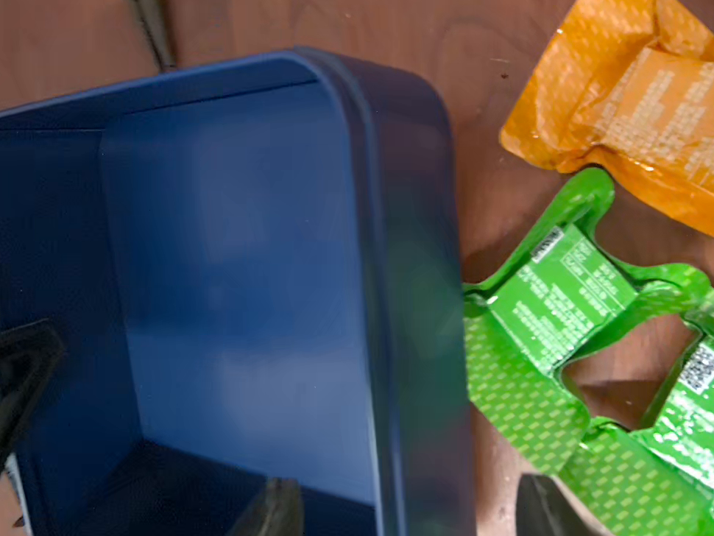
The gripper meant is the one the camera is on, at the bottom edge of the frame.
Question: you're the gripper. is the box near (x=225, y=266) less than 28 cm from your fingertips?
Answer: yep

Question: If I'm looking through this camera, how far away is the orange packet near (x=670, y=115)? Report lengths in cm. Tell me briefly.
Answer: About 15.3 cm.

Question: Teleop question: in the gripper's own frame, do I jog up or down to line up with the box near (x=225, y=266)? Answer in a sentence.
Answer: For pointing at the box near (x=225, y=266), the required vertical shift in the gripper's own frame is down.

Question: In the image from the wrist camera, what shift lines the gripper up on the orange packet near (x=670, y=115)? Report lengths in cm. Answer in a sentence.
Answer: Move the gripper 7.7 cm right and 4.9 cm up.

